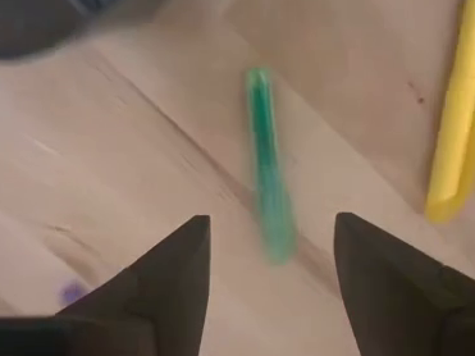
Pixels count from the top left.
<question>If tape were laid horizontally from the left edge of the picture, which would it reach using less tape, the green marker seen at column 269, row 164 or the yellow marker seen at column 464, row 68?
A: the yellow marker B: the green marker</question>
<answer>B</answer>
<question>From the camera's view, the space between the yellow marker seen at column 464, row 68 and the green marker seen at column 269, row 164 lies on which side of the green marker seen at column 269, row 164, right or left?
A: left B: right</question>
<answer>B</answer>
